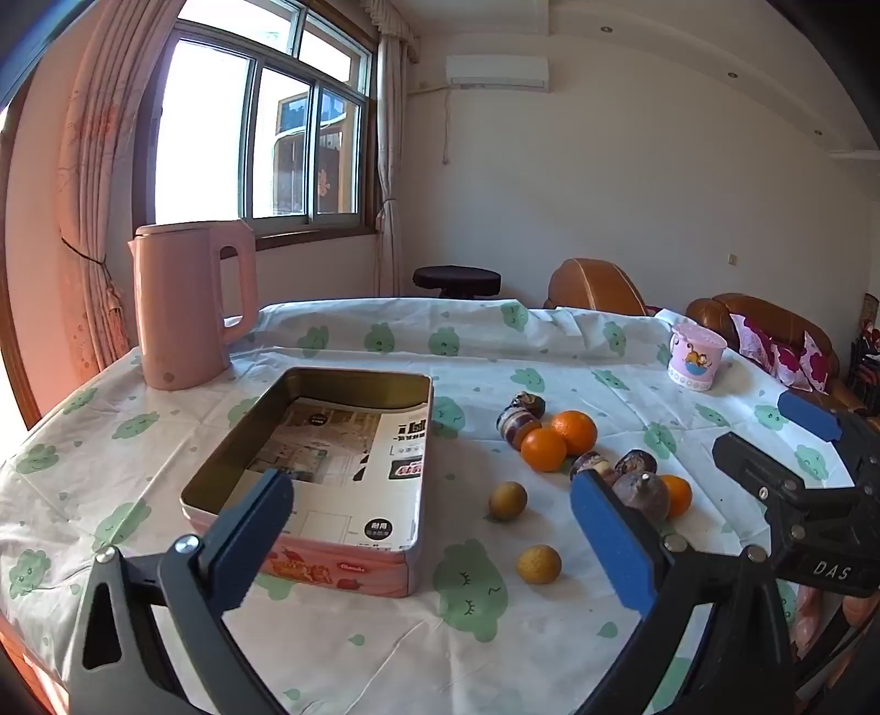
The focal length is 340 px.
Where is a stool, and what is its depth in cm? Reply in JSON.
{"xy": [456, 281], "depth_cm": 207.2}
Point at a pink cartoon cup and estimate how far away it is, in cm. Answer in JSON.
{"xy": [694, 348], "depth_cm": 39.4}
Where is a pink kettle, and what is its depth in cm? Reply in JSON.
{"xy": [185, 336], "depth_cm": 34.5}
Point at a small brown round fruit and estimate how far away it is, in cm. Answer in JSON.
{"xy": [509, 498], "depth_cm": 21.6}
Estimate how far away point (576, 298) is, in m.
1.516
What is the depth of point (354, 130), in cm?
186.7
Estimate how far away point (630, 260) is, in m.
2.177
